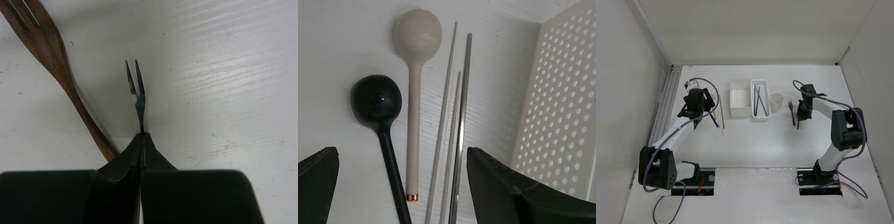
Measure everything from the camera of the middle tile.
sideways offset of the black spoon located at (376, 100) from fingertips:
2.4 cm left
approach-axis distance from fingertips to the black spoon located at (376, 100):
8.4 cm
